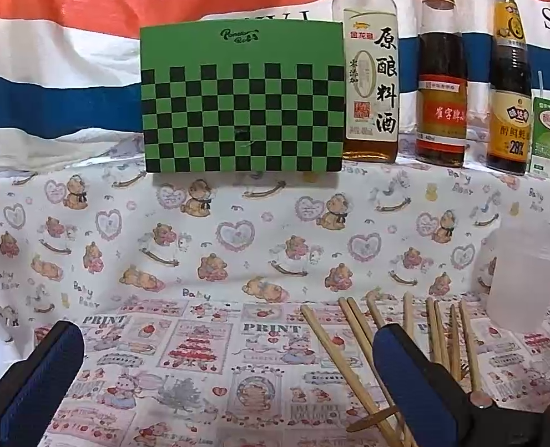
[request] Find the distance between point (169, 113) and the camera. (Unit: inches)
[reply] 10.4 inches
[request] Find the distance between point (76, 132) and the camera. (Unit: inches)
[reply] 12.7 inches
[request] Find the distance between point (442, 53) and the camera. (Unit: inches)
[reply] 12.3 inches
[request] Find the distance between point (303, 192) and the camera. (Unit: inches)
[reply] 12.5 inches
[request] Find the distance between point (101, 360) and the camera. (Unit: inches)
[reply] 9.6 inches
[request] Find the distance between point (239, 398) and the camera. (Unit: inches)
[reply] 8.7 inches
[request] What's the spatial distance between point (239, 398) and point (419, 191)? (Unit: inches)
[reply] 10.0 inches
